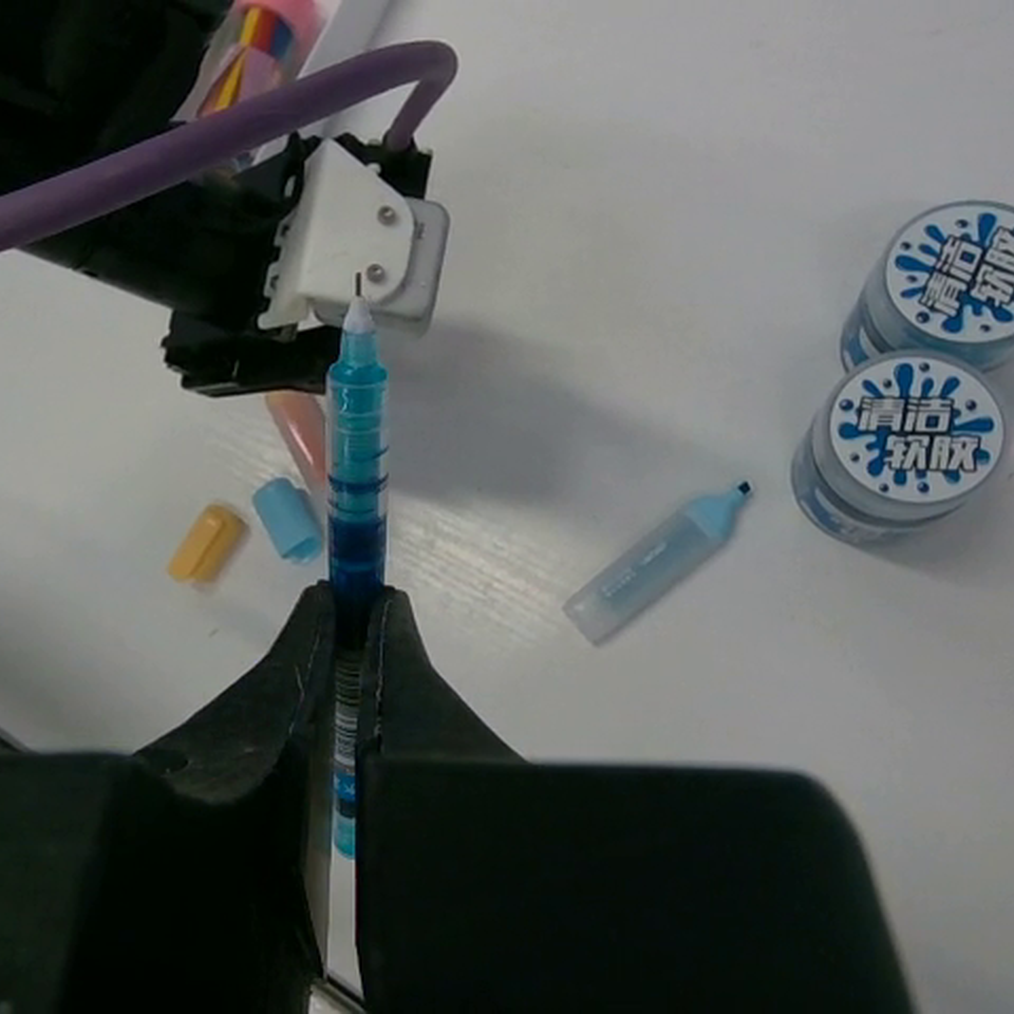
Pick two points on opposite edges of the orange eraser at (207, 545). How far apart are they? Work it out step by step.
True span: about 4.5 cm
Edges: (185, 580), (231, 510)
Span in the image = sqrt((231 - 185)^2 + (580 - 510)^2) = 84 px
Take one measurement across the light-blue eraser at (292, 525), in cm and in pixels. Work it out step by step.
True span: about 4.7 cm
Edges: (270, 482), (310, 561)
Span in the image = sqrt((310 - 270)^2 + (561 - 482)^2) = 89 px
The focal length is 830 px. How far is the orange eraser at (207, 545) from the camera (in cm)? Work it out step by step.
Depth = focal length * true span / span in the image = 830 * 4.5 / 84 = 44.5 cm
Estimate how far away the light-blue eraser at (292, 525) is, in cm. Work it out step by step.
Depth = focal length * true span / span in the image = 830 * 4.7 / 89 = 43.8 cm
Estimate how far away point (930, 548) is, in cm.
35.9
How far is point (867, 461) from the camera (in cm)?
31.1
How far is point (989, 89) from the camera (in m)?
0.399
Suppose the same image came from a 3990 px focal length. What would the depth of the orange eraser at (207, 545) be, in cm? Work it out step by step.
Depth = focal length * true span / span in the image = 3990 * 4.5 / 84 = 213.8 cm
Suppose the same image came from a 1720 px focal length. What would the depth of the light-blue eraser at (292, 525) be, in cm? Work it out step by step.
Depth = focal length * true span / span in the image = 1720 * 4.7 / 89 = 90.8 cm
